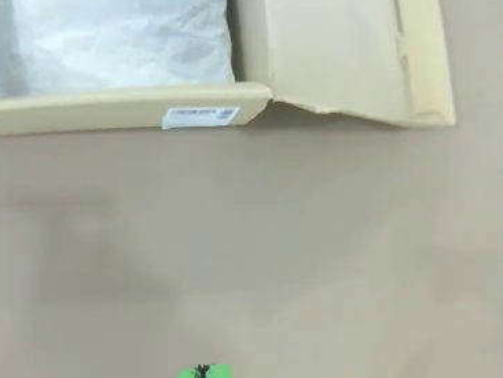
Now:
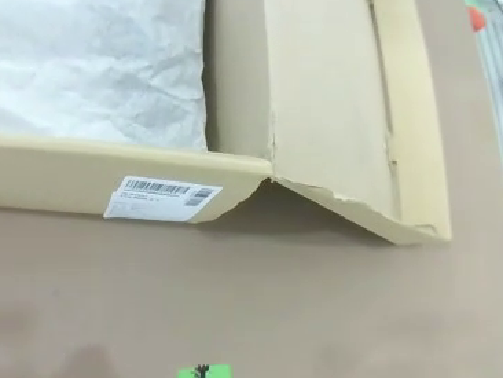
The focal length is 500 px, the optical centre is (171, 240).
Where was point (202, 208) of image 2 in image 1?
[232, 119]
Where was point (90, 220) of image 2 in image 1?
[152, 131]
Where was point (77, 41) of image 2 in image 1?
[122, 7]
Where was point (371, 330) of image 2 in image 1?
[389, 201]
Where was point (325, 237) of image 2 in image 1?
[344, 126]
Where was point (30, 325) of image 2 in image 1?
[116, 214]
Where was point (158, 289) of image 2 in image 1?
[210, 178]
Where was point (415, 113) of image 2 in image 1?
[421, 14]
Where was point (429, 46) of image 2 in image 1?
out of view
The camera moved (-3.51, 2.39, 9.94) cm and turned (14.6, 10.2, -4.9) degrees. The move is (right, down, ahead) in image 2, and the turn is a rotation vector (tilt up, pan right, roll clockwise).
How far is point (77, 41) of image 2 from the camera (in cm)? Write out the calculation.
Match in image 1: (122, 7)
Lens distortion: too large to triangulate
Depth ≈ 25.7 cm
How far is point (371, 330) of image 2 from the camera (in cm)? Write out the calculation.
Match in image 1: (389, 201)
Lens distortion: too large to triangulate
Depth ≈ 37.0 cm
